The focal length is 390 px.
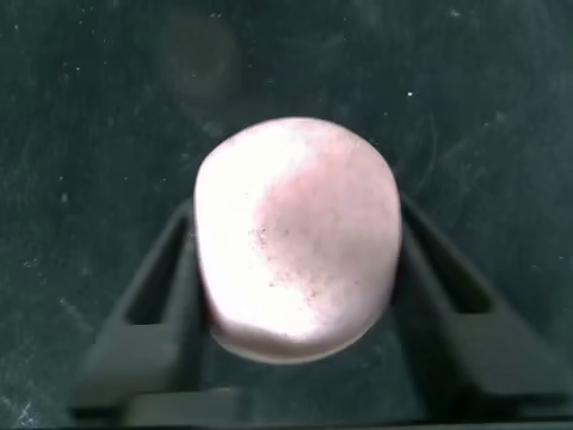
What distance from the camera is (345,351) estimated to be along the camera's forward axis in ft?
0.542

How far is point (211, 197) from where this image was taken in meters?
0.085

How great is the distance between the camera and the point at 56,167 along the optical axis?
12.4 cm

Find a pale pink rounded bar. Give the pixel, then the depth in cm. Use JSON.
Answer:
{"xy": [297, 240], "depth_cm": 8.0}

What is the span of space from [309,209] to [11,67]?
0.367ft

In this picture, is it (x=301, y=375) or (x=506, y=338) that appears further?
(x=301, y=375)

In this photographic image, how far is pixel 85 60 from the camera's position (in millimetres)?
126

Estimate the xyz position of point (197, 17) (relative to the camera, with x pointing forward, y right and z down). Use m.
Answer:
(0.140, -0.033, -0.073)

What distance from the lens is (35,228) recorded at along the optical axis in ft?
0.401

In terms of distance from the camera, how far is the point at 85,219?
12.8cm

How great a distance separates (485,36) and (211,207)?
160 mm

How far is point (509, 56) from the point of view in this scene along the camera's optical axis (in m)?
0.181

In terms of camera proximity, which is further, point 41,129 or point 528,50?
point 528,50

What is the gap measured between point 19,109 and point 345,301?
0.390 ft

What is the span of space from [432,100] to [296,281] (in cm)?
12.6

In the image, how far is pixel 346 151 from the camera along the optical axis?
0.289ft

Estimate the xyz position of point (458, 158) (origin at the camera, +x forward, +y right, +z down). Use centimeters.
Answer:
(17.6, 7.6, -2.5)

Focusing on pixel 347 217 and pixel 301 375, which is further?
pixel 301 375
